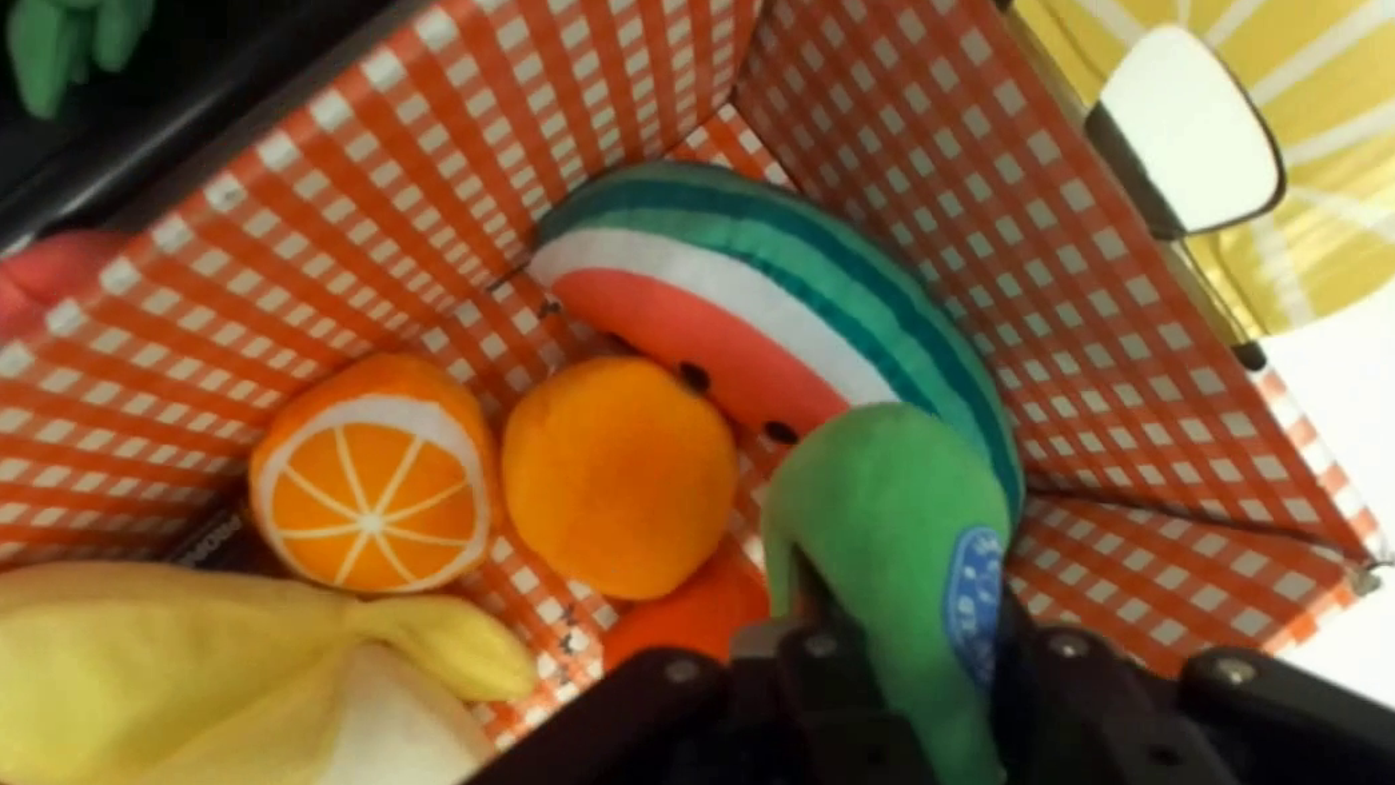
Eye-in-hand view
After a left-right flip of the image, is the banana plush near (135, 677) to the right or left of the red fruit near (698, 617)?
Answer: Right.
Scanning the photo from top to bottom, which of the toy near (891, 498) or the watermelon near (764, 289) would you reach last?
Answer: The toy.
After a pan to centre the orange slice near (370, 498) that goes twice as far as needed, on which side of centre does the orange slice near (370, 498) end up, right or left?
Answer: Right.
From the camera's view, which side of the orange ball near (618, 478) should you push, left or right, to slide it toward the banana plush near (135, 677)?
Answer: Right.
